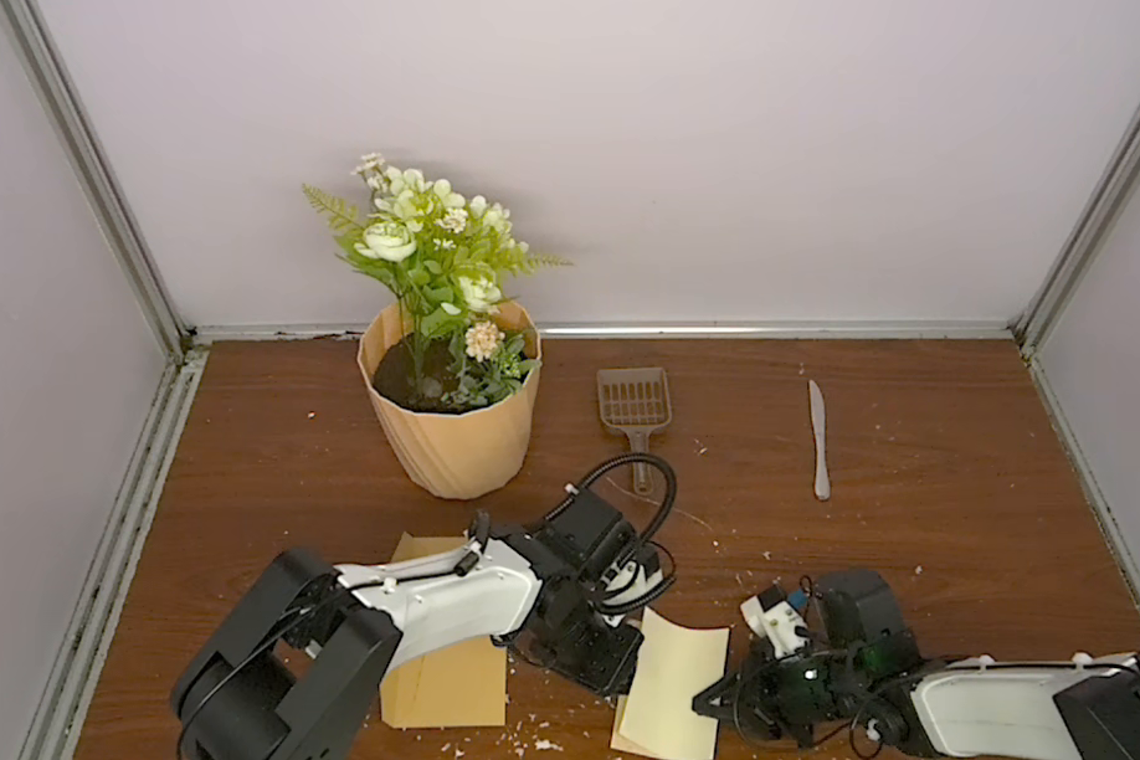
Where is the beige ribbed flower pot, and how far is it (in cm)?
(467, 453), 96.6 cm
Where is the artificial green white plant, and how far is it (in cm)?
(450, 271), 87.8 cm
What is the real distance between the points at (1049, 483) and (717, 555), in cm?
41.9
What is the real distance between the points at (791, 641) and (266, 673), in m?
0.523
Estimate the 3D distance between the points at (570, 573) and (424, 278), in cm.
34.8
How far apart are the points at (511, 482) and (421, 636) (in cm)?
50.2
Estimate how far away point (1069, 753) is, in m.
0.540
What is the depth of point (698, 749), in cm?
86.4
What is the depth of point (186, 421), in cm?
115.8
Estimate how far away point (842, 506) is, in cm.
106.5
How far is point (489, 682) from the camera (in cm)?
91.9
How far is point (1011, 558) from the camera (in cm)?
102.1
